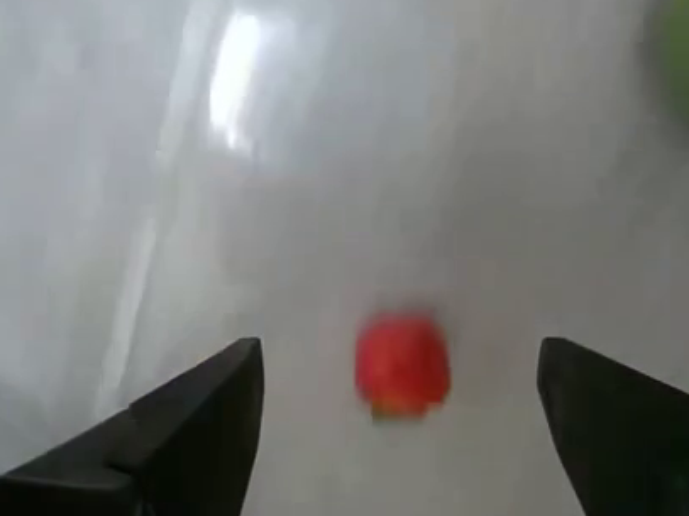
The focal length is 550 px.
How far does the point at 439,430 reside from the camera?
210 mm

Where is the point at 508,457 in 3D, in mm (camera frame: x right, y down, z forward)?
(64, 78, 212)

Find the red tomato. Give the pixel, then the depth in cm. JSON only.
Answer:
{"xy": [400, 364], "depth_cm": 18.5}

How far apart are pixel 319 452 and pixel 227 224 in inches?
3.75

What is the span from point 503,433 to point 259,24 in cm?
17.2

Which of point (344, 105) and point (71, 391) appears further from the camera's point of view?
point (71, 391)

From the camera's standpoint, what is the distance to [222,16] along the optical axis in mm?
178

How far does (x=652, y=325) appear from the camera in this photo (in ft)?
0.657

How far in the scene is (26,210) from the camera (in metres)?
0.192

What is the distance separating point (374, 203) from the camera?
0.191 metres

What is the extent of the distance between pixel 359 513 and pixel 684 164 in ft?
0.586

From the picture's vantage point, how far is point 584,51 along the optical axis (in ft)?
0.593

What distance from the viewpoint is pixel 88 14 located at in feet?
0.583

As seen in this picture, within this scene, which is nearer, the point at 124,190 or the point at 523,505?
the point at 124,190

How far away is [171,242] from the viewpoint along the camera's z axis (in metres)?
0.195

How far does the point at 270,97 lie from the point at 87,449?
14.3 centimetres

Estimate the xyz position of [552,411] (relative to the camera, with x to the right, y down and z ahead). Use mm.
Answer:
(38, 28, 99)
